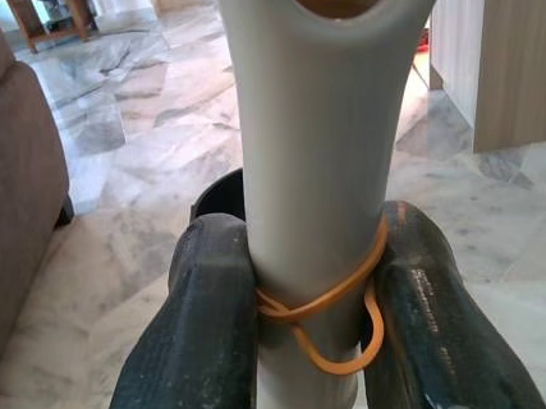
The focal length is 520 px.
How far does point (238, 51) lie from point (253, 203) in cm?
2.1

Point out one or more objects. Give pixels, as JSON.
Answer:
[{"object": "orange rubber band", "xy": [338, 292]}]

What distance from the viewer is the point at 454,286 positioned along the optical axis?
0.070 metres

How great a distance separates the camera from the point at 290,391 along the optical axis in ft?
0.310

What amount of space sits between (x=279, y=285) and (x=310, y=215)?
0.014 meters

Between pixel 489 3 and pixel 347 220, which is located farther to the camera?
pixel 489 3

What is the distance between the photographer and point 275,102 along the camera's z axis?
0.062m

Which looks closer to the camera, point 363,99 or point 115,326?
point 363,99

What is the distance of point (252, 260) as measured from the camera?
0.259 ft

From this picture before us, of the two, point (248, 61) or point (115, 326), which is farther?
point (115, 326)

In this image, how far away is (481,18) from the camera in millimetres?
1215

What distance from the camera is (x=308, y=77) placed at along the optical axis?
60mm

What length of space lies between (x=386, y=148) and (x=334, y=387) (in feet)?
0.162

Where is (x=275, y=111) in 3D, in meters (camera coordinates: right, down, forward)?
(0.000, -0.011, 0.063)

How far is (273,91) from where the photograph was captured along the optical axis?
0.062 metres

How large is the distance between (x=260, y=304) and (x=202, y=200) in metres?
0.925

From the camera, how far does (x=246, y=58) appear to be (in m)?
0.062

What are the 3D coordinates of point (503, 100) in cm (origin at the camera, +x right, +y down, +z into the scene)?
(58.1, -26.4, 132.2)
